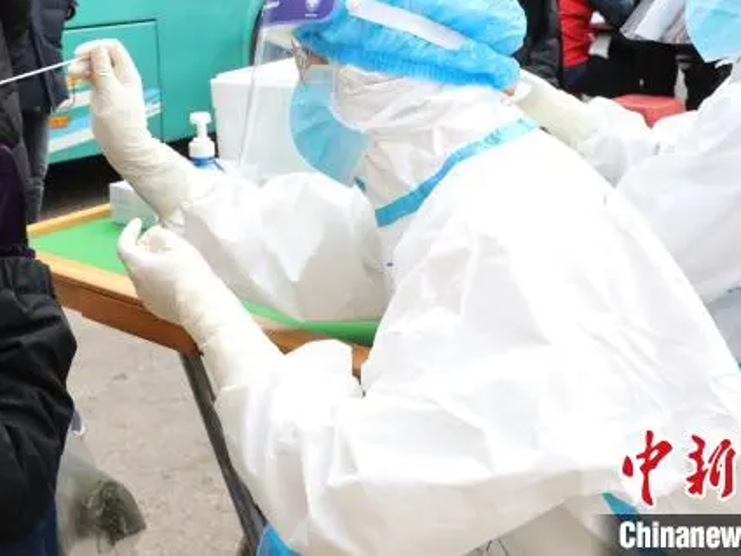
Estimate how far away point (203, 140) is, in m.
2.119
